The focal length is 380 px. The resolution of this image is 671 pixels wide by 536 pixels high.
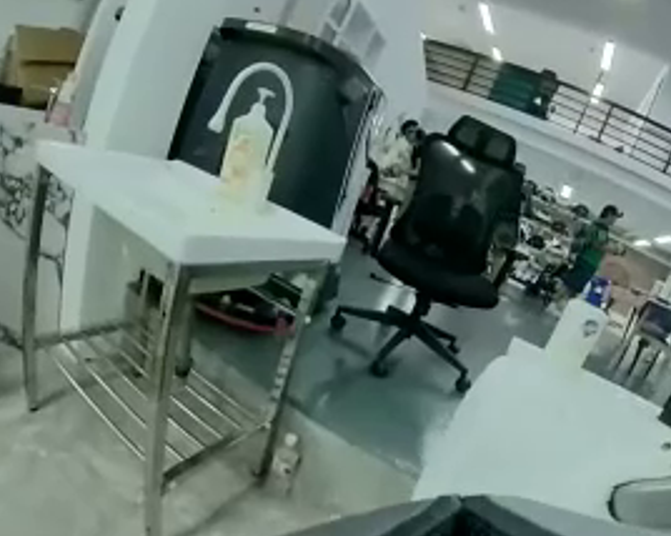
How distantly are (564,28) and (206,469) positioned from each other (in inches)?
298.37

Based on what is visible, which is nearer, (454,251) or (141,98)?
(141,98)

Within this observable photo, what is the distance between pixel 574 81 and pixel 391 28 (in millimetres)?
4404

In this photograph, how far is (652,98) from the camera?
465.1 centimetres

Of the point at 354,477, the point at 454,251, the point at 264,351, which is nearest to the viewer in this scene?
the point at 354,477

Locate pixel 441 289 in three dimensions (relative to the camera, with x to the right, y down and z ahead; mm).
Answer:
(399, 78, 1401)

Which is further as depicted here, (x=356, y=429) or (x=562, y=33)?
(x=562, y=33)

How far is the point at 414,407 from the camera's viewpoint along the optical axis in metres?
1.263

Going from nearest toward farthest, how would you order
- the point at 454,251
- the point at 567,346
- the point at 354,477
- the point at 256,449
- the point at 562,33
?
1. the point at 567,346
2. the point at 354,477
3. the point at 256,449
4. the point at 454,251
5. the point at 562,33

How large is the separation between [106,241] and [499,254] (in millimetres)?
1623

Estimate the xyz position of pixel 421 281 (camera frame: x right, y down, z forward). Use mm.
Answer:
(320, 49, 1403)

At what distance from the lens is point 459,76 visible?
6.415m

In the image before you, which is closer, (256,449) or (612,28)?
(256,449)

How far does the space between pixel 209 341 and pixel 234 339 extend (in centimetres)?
9.1

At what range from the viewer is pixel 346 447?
100.5 cm

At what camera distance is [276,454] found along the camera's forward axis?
108.4 cm

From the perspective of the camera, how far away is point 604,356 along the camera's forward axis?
2995 millimetres

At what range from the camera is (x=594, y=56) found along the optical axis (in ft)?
16.991

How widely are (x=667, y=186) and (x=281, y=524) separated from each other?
6.758 meters

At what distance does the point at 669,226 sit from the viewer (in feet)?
15.302

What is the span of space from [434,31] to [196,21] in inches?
267.19

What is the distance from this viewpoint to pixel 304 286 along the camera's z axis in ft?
3.314

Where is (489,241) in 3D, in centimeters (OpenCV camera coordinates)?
(72.2, -13.8, 170.3)
